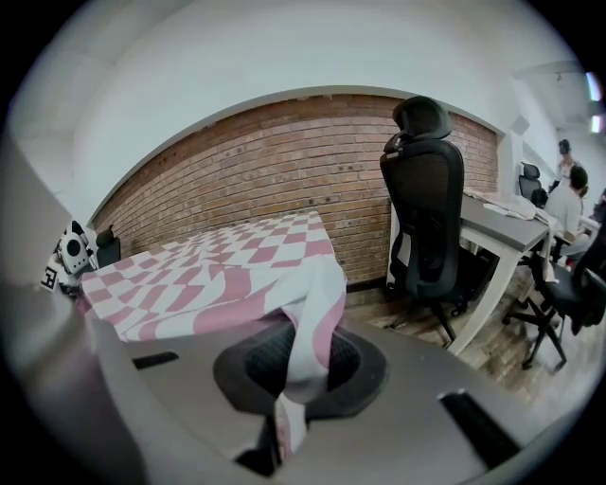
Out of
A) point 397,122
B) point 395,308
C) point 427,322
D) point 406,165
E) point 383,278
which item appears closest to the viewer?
point 406,165

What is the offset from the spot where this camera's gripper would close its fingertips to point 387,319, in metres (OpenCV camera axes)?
(0.601, 0.506, 0.771)

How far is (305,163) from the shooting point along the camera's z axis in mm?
836

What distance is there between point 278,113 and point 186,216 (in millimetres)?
1027

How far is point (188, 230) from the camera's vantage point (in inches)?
39.38

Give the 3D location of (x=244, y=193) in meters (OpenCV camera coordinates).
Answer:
(-0.410, -0.329, 0.904)

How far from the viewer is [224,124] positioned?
722 mm

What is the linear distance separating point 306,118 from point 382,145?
519 millimetres

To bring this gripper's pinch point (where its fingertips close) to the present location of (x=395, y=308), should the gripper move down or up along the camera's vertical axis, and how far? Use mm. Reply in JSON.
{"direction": "down", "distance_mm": 455}

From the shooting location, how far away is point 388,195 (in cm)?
89.9

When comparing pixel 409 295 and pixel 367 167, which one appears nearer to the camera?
pixel 409 295

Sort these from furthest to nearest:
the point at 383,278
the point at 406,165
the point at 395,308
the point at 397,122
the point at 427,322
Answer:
1. the point at 383,278
2. the point at 395,308
3. the point at 427,322
4. the point at 397,122
5. the point at 406,165

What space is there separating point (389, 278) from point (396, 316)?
0.33 m

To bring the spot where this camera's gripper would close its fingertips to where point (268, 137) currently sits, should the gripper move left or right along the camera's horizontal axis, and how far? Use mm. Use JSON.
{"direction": "left", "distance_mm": 225}

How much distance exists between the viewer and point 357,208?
93.9 cm

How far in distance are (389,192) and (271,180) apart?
2.384 ft

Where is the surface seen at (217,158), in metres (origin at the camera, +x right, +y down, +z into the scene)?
(-0.601, -0.571, 0.809)

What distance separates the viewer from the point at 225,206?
3.068ft

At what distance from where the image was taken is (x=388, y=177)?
64.8 cm

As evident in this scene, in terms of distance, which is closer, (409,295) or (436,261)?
(436,261)

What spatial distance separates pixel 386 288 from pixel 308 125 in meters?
1.38

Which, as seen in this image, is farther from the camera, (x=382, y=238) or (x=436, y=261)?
(x=382, y=238)

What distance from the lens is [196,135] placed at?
735mm

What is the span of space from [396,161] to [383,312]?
3.281 ft

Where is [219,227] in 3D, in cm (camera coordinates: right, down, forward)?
(-65.4, -10.9, 99.4)

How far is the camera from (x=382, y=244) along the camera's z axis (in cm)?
103.6

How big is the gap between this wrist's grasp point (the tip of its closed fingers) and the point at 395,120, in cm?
88.8
